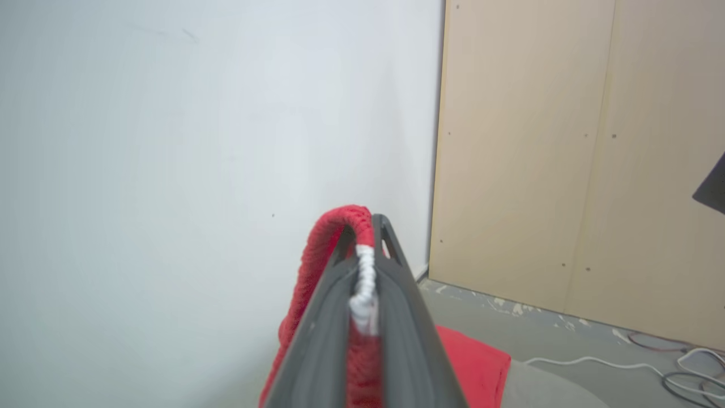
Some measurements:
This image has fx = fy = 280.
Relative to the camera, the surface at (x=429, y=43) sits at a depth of 42 inches.
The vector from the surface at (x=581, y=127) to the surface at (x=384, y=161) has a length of 28 inches.
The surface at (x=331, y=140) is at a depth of 27 inches.
